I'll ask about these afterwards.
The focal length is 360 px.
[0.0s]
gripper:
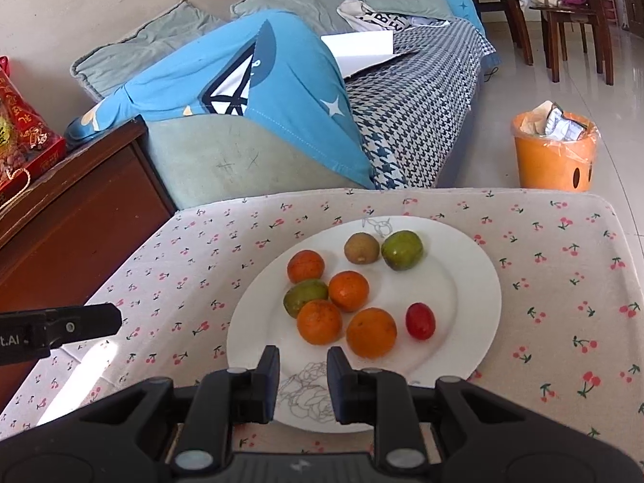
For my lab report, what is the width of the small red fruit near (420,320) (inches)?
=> ~0.8 inches
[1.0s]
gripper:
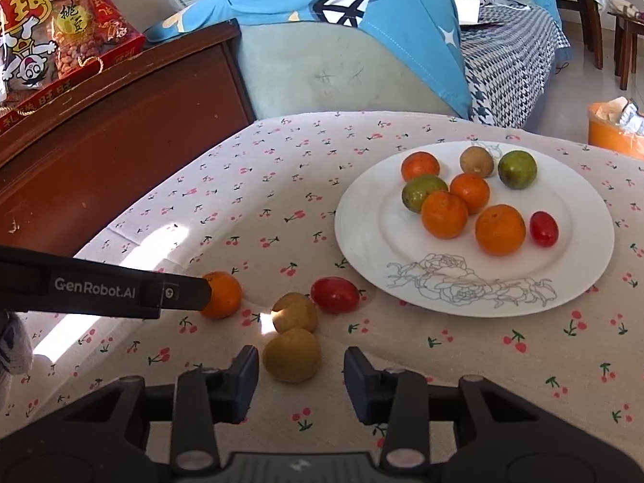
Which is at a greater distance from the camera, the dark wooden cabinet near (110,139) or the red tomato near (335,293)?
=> the dark wooden cabinet
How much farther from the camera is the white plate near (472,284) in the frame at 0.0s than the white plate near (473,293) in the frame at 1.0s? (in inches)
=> 2.1 inches
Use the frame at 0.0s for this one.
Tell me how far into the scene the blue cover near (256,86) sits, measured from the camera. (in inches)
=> ~13.9 inches
